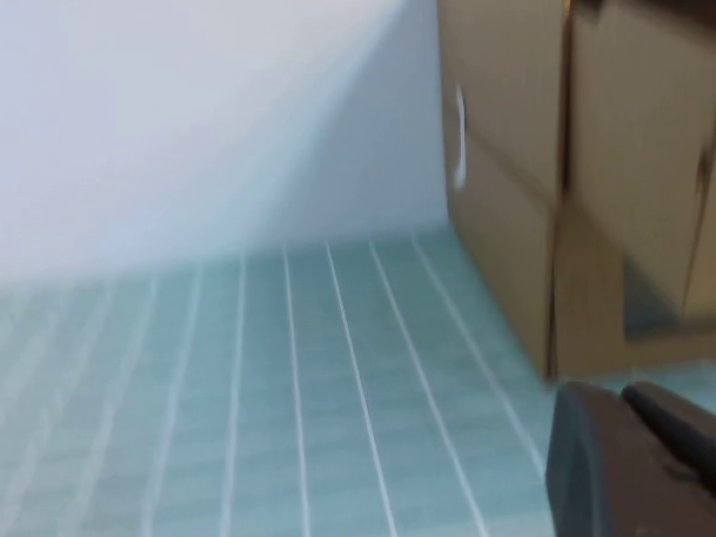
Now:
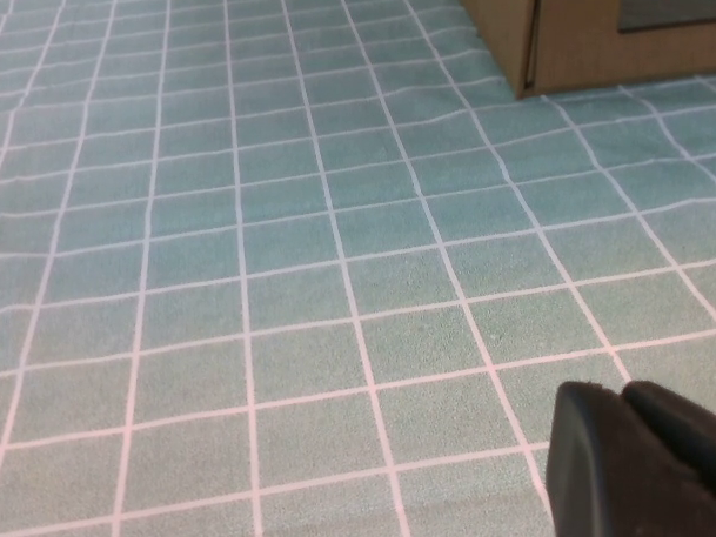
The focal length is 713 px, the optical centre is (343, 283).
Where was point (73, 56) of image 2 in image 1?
[162, 344]
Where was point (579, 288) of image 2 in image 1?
out of view
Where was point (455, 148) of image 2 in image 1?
[493, 439]
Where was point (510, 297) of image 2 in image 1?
out of view
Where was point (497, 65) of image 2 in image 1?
[525, 354]
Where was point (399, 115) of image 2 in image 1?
[442, 404]
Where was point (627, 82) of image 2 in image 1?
[640, 374]
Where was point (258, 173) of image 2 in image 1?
[322, 463]
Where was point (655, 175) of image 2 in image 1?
hidden
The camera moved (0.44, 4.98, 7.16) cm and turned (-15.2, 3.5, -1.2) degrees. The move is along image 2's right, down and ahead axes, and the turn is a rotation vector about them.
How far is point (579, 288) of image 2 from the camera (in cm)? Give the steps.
Same point in image 1: out of view, so can't triangulate
Depth ≈ 29.7 cm
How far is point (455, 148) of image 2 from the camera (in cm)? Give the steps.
Same point in image 1: (493, 439)
Lens distortion: small
With the camera's turn undone = (493, 439) rotated by (15.2, -3.5, 1.2) degrees = (444, 249)
Parallax in y = 249 − 148 = 101 px
Pixels from centre = 249 − 283 = -34 px
Depth = (focal length × move down − pixels from centre × move ahead) ÷ parallax = (713 × 4.98 − (-34) × 7.16) ÷ 101 = (3550.74 − (-243.44)) ÷ 101 = 3794.18 ÷ 101 = 37.6 cm
